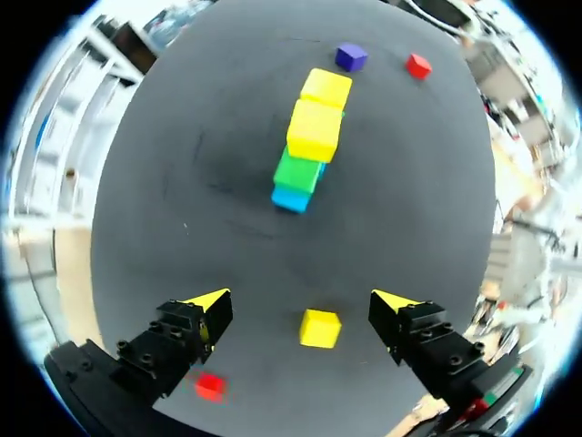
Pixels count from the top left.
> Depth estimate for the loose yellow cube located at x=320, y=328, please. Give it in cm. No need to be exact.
Approximately 15 centimeters.
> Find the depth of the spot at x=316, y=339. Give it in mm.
About 154 millimeters from the camera.
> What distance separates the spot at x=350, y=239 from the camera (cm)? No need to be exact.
It's roughly 19 centimeters from the lens.
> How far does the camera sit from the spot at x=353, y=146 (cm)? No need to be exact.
19 centimeters.
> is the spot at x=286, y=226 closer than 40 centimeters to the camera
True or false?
true
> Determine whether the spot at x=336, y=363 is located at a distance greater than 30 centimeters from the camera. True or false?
false
